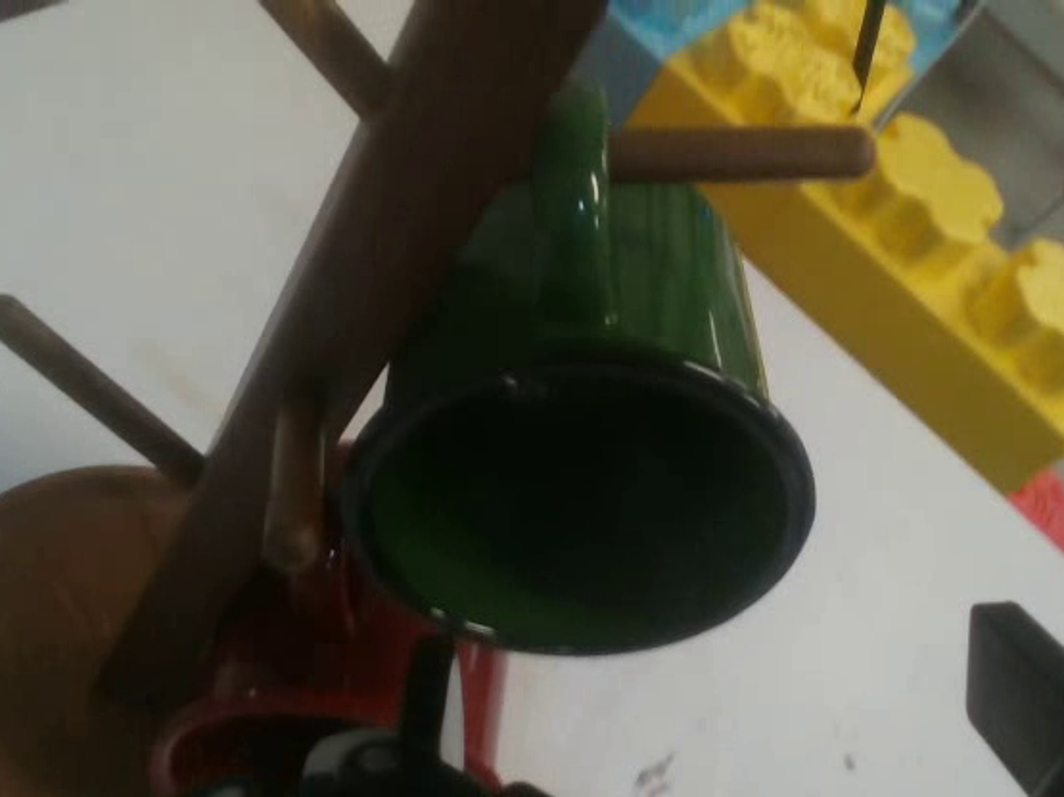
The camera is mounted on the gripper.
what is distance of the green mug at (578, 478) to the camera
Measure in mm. 276 mm
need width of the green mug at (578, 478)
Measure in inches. 3.3 in
